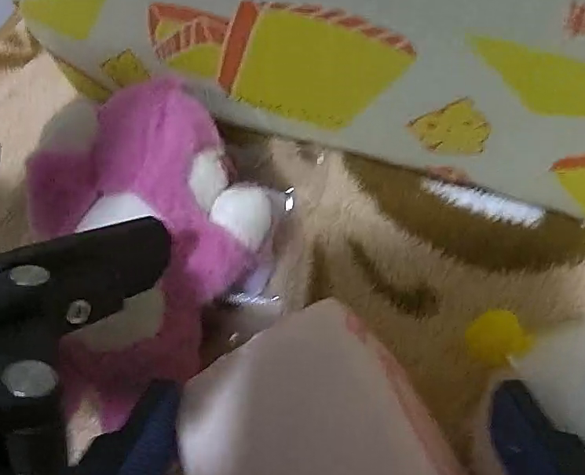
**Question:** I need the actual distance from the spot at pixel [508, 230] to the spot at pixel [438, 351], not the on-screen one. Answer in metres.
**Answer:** 0.049m

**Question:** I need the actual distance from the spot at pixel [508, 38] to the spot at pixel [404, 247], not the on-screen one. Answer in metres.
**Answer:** 0.080m

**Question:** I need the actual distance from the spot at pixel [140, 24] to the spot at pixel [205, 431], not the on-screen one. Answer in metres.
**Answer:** 0.128m

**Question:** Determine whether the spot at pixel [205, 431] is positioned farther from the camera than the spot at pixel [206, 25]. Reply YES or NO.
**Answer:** NO

